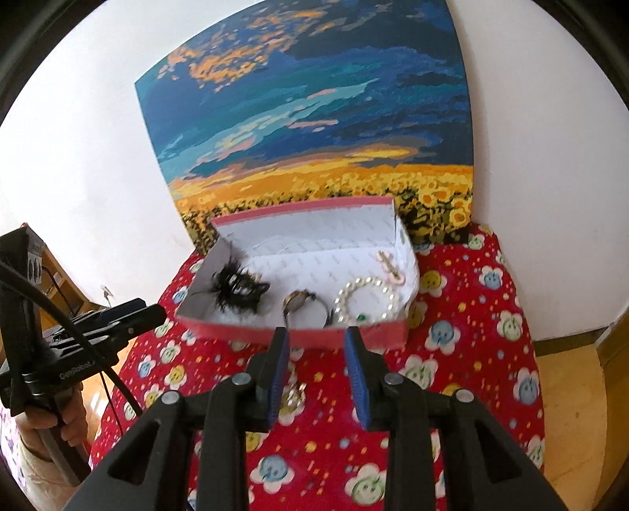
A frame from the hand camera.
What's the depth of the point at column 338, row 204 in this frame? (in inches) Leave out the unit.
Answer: 11.8
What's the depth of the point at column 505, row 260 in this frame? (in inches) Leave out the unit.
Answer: 13.8
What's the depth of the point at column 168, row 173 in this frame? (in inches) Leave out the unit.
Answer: 13.7
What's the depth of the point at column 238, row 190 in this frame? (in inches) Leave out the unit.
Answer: 13.6
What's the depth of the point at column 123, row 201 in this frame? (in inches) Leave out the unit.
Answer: 19.3
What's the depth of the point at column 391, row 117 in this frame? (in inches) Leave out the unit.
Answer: 9.1
